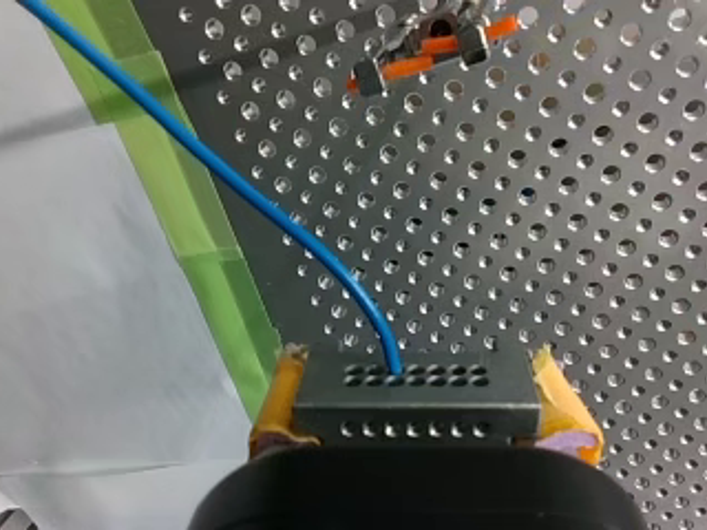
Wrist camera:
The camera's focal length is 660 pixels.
Q1. At what distance from the camera does the orange clip @ 434,45 appear, in meters? Reply in plain English.
A1. The camera depth at the orange clip @ 434,45 is 0.150 m.

Q2. How far away from the viewer does the spot at 401,204 sit, in meters? Reply in plain English.
A2. The spot at 401,204 has a depth from the camera of 0.344 m.

Q3. how far away is the spot at 401,204 from the orange clip @ 434,45
Give it in meters. Reply in plain English.
A3. The Euclidean distance from the orange clip @ 434,45 to the spot at 401,204 measures 0.196 m.

Q4. Figure out whether the spot at 438,54 or the spot at 294,303 is nearer the camera. Reply in plain English.
A4. Of the spot at 294,303 and the spot at 438,54, the one in front from the camera's view is the spot at 438,54.

Q5. The spot at 188,226 farther than the spot at 476,60 by, in meters? Reply in plain English.
A5. The front-to-back separation from the spot at 476,60 back to the spot at 188,226 is 0.231 m.

Q6. Camera distance of the spot at 166,43, in meters? Reply in plain English.
A6. From where the picture was taken, the spot at 166,43 is about 0.333 m away.

Q7. For this image, determine the depth of the spot at 146,202. Give it in meters. Reply in plain English.
A7. The depth of the spot at 146,202 is 0.380 m.

